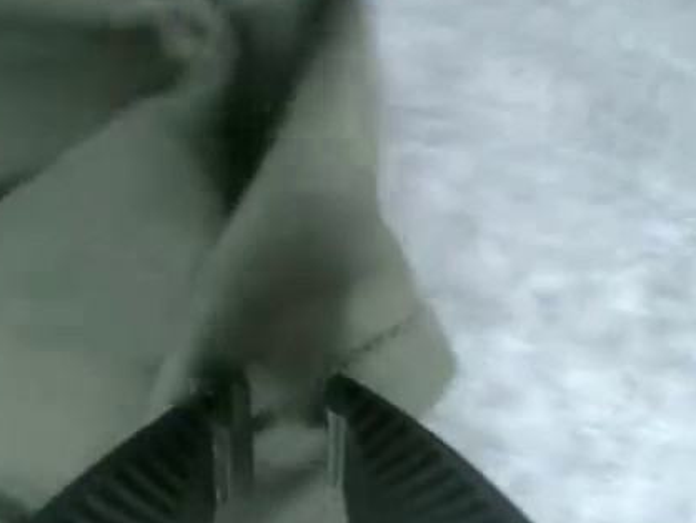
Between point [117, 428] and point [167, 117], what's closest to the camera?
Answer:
Point [167, 117]
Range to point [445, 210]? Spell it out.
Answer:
One hundred thirty millimetres
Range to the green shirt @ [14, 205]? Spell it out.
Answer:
One hundred sixteen millimetres
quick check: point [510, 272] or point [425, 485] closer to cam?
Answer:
Point [425, 485]
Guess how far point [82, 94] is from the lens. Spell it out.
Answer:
One hundred nine millimetres
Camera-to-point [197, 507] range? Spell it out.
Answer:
One hundred six millimetres
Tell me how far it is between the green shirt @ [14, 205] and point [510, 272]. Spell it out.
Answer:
Eighty-five millimetres
